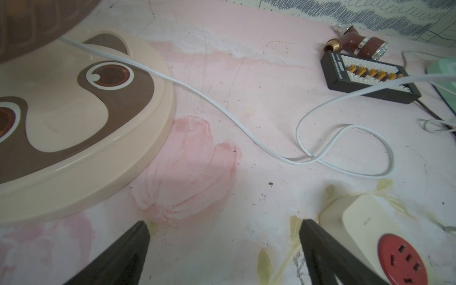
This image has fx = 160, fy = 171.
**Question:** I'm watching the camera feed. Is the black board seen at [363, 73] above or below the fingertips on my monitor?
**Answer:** The black board seen at [363, 73] appears above the fingertips in the photo.

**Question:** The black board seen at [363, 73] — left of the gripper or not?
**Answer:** No.

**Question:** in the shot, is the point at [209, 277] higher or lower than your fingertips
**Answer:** The point at [209, 277] is lower in the shot.

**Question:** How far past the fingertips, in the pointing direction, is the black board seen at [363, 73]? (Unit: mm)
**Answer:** 209 mm or so.

